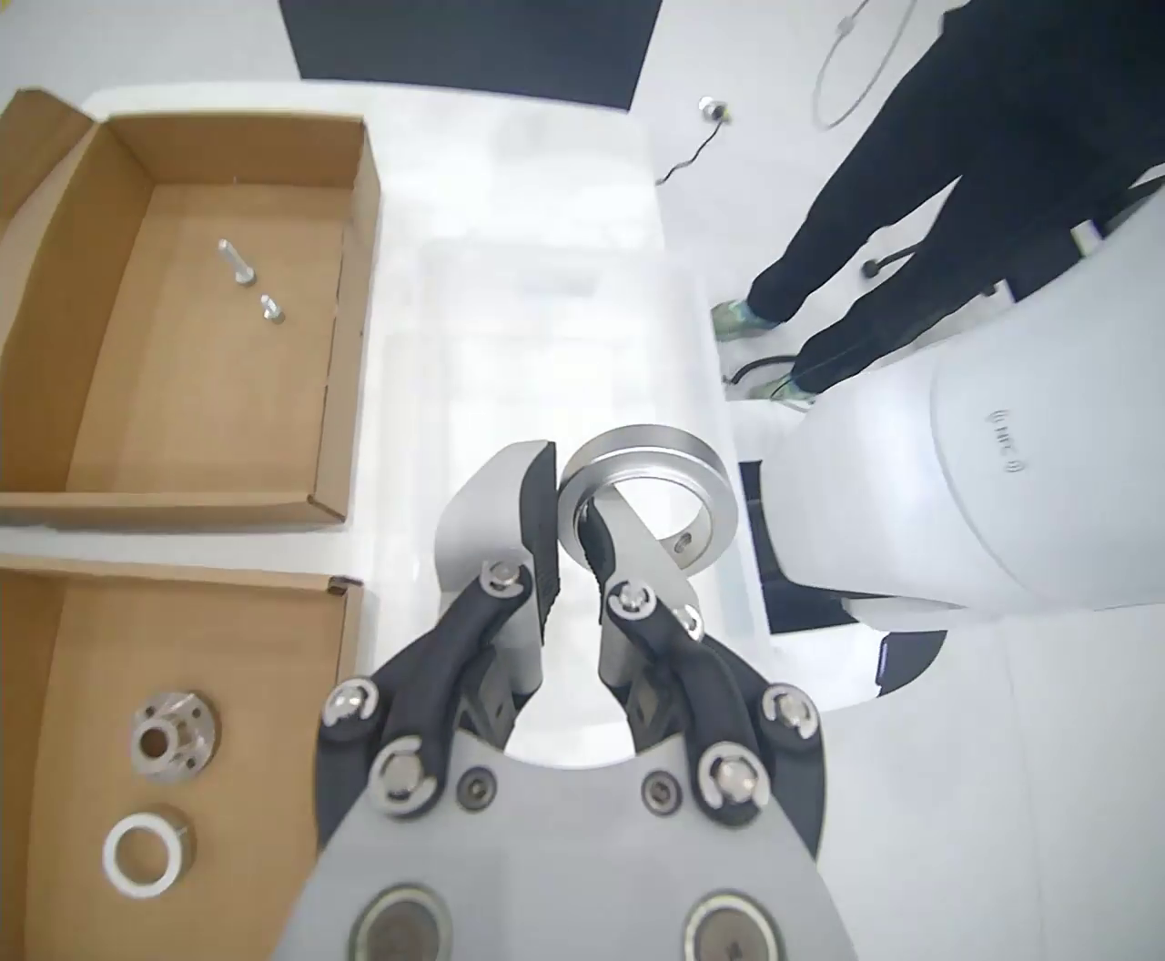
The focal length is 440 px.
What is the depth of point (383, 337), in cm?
35.9
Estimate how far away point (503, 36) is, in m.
0.837
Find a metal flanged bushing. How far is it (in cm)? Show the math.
Location: (176, 732)
Endpoints: (173, 692), (173, 781)
Span in pixels = 781 - 692 = 89 px
True span ~ 5.4 cm
Distance from the camera = focal length * true span / span in pixels = 440 * 5.4 / 89 = 26.7 cm
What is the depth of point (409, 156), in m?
0.413
